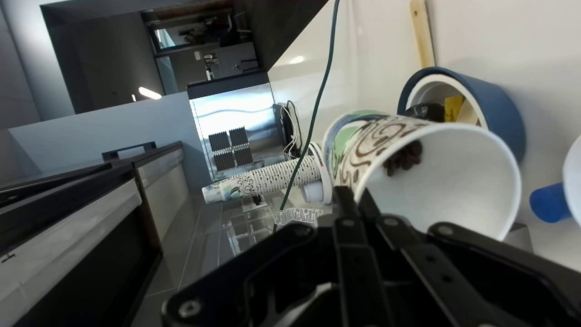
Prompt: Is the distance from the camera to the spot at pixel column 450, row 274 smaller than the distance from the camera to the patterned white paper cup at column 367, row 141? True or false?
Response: True.

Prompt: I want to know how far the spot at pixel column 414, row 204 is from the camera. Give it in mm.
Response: ~215 millimetres.

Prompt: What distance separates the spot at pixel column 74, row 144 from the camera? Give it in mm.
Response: ~2141 millimetres.

